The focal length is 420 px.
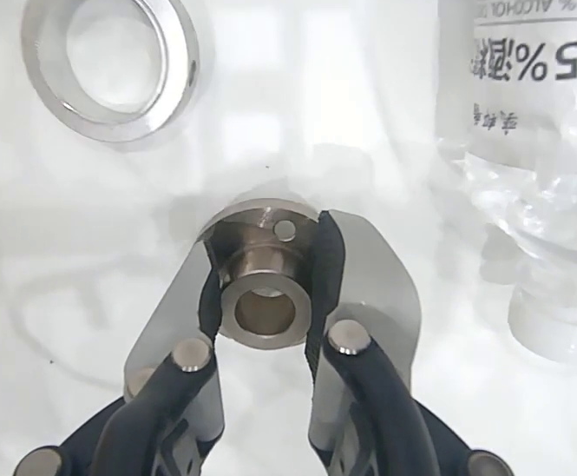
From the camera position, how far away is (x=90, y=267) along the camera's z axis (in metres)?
0.16

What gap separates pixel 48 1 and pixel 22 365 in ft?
0.51

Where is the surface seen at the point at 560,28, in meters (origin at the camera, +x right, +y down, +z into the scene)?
(0.049, -0.037, 0.072)

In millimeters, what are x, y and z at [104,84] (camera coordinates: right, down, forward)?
(-59, -48, 131)

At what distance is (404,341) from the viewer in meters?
0.09

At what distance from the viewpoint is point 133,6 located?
4.73 inches

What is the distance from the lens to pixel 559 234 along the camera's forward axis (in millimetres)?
95

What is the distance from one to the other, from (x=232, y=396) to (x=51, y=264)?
3.73 inches

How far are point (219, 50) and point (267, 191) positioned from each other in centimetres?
4.8

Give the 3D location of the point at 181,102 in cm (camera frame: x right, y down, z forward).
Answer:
(-3.3, -4.0, 12.5)

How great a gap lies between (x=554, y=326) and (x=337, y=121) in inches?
3.39

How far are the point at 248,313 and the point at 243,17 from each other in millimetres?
90

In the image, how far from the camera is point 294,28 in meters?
0.12

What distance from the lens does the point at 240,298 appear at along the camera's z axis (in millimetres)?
137

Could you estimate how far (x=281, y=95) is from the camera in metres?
0.13

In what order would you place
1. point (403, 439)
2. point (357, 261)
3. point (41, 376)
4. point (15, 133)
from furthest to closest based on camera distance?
point (41, 376), point (15, 133), point (357, 261), point (403, 439)

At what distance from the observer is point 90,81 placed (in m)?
0.13

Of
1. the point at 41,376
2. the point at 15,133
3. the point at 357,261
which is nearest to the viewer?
the point at 357,261

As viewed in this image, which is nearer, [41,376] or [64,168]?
[64,168]

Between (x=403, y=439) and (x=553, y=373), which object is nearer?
(x=403, y=439)

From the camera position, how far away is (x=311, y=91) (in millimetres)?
129

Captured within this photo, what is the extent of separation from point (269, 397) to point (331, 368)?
11.6cm
